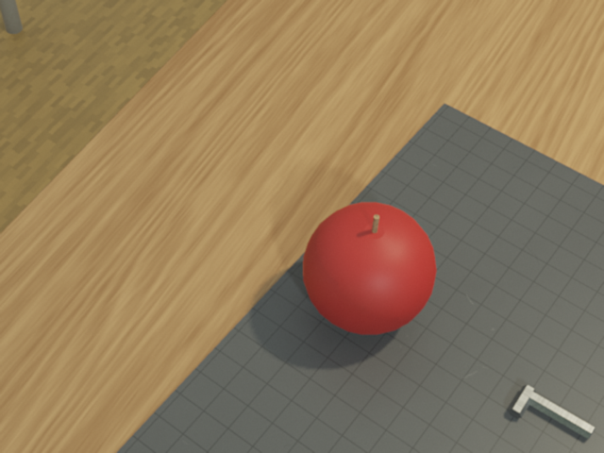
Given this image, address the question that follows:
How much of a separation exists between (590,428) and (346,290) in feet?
0.412

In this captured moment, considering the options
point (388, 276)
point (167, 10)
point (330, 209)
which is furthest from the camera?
point (167, 10)

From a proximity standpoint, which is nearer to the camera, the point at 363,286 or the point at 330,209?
the point at 363,286

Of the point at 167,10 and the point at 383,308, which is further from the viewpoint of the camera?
the point at 167,10

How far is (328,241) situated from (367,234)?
0.018m

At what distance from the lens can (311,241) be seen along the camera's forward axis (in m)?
0.437

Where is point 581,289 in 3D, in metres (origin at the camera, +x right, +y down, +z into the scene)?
(0.141, 0.032, 0.476)

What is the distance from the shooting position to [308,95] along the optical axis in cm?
55.8

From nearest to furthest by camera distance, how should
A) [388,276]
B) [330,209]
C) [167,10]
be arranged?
[388,276] → [330,209] → [167,10]

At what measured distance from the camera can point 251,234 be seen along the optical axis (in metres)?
0.493

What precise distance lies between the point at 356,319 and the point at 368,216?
47 millimetres

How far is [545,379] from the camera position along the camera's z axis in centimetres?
44.4

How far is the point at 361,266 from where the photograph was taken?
0.415 metres

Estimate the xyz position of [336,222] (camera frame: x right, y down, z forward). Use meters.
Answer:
(0.016, -0.002, 0.430)

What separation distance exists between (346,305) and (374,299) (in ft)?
0.042

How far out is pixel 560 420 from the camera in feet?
1.399

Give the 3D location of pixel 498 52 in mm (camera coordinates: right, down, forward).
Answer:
(122, -108, 586)

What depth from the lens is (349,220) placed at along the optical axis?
16.83 inches

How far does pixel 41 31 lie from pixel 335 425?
130.7cm

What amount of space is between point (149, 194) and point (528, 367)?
0.706 ft

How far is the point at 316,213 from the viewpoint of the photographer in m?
0.503

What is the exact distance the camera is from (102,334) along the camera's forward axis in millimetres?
453
